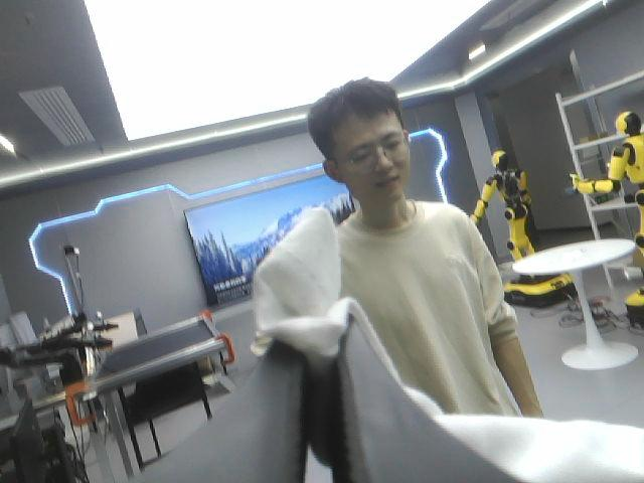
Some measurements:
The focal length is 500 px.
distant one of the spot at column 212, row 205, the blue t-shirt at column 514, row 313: Can't see any blue t-shirt
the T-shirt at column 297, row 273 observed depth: 0.11m
